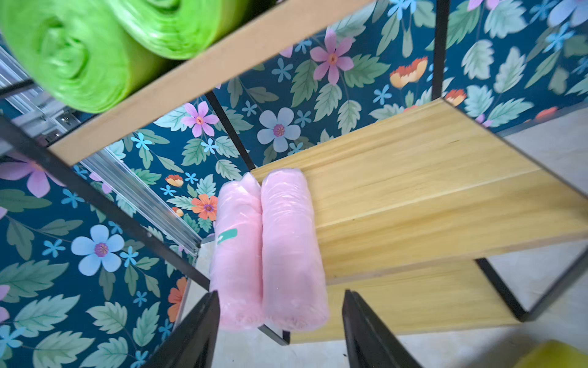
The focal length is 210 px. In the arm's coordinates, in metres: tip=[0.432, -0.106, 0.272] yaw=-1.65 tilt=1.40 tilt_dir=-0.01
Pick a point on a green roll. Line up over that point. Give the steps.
Green roll: at (72, 46)
Going straight down, the gripper lands at: (329, 358)
Offset right in the image ≈ -0.043 m
Offset up in the image ≈ 0.049 m
Image right, in the arm's axes = (cos(yaw), sin(yaw)) = (cos(-1.65), sin(-1.65)) = (-0.079, -0.997)
Image up, in the arm's axes = (-sin(yaw), cos(yaw)) = (0.997, -0.079)
Move = offset right * image right + offset up * image up = -0.043 * (-0.079, -0.997) + 0.049 * (0.997, -0.079) = (0.052, 0.039) m
Goal = tip + move = (0.432, -0.106) + (0.052, 0.039) = (0.484, -0.067) m
Distance to move = sqrt(0.052^2 + 0.039^2) = 0.065 m
Lined up already (within 0.02 m)? 0.065 >= 0.02, so no
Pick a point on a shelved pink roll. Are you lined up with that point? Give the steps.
Shelved pink roll: at (295, 286)
Going straight down, the gripper lands at: (329, 358)
Offset right in the image ≈ -0.005 m
Offset up in the image ≈ 0.023 m
Image right, in the arm's axes = (cos(yaw), sin(yaw)) = (cos(-1.65), sin(-1.65)) = (-0.079, -0.997)
Image up, in the arm's axes = (-sin(yaw), cos(yaw)) = (0.997, -0.079)
Move = offset right * image right + offset up * image up = -0.005 * (-0.079, -0.997) + 0.023 * (0.997, -0.079) = (0.023, 0.003) m
Goal = tip + move = (0.432, -0.106) + (0.023, 0.003) = (0.455, -0.103) m
Distance to move = sqrt(0.023^2 + 0.003^2) = 0.023 m
Lined up (within 0.02 m)? 0.023 >= 0.02, so no
